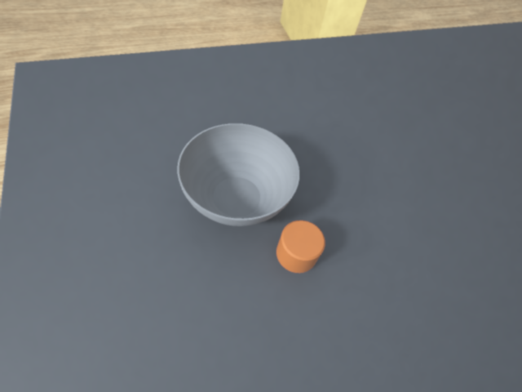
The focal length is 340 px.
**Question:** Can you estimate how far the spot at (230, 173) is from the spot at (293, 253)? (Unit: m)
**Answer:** 0.11 m.

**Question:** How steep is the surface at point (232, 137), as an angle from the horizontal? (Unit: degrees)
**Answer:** 69°.

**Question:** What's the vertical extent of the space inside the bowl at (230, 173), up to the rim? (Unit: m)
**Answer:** 0.04 m.

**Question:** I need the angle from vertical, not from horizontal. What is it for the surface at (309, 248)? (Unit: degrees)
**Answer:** 90°.

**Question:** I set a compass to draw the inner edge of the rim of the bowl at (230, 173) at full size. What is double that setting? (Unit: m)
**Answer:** 0.10 m.

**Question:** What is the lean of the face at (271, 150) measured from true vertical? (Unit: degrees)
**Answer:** 24°.

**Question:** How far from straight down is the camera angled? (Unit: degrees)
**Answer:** 34°.

